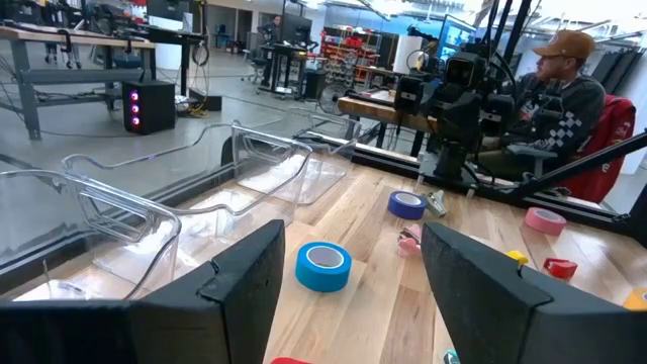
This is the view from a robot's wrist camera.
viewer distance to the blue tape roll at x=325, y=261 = 0.371 m
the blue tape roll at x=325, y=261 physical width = 0.058 m
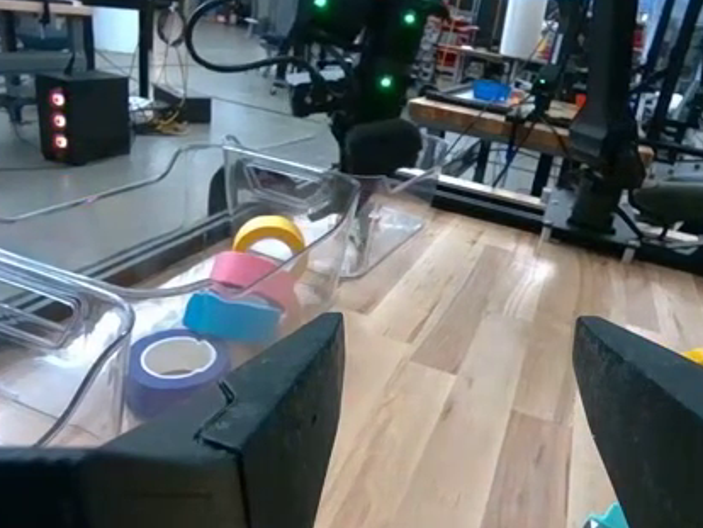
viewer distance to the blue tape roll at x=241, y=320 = 0.366 m
